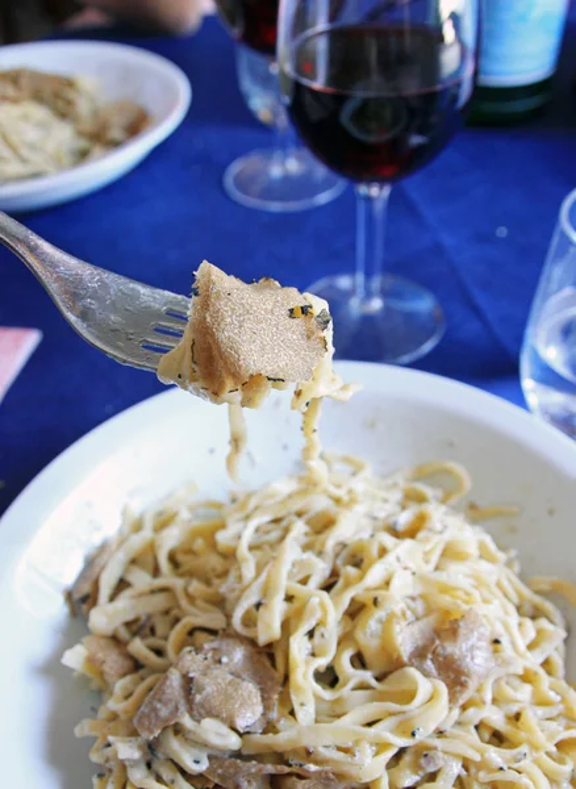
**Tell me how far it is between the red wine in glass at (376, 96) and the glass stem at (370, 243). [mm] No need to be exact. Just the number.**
116

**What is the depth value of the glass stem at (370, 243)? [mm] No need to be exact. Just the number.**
637

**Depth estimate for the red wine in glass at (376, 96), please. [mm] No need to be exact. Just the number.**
531

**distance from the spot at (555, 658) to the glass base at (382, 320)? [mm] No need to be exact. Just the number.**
201

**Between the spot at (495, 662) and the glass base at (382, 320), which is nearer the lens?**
spot at (495, 662)

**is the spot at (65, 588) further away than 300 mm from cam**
Yes.

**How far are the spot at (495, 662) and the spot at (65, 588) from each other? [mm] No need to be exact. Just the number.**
164

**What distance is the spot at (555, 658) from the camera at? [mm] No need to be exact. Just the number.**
474

